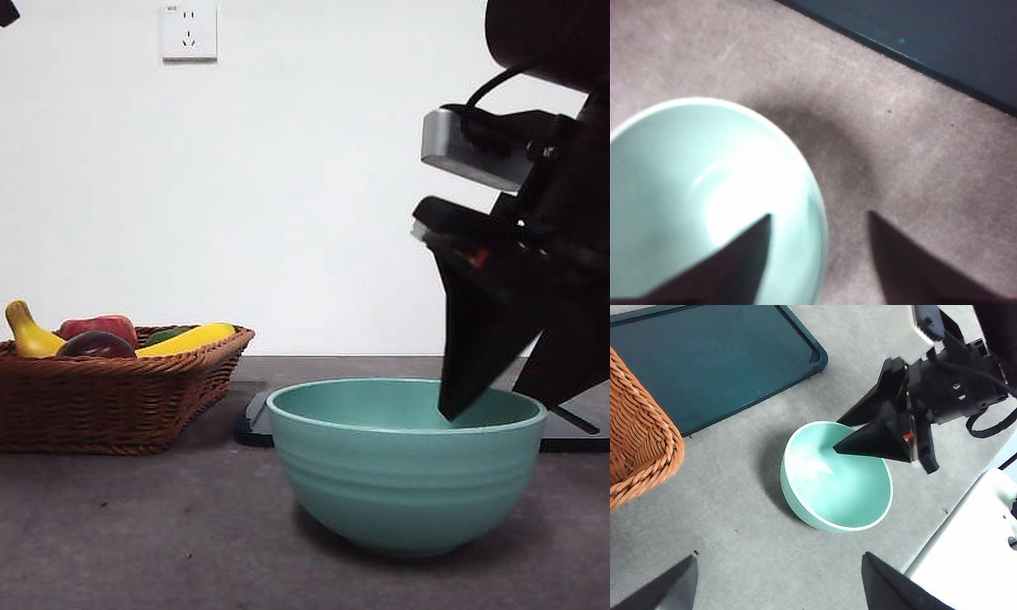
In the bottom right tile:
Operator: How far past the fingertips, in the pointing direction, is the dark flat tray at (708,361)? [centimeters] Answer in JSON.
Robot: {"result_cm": 32.7}
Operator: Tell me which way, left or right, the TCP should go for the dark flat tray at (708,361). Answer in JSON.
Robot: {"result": "left"}
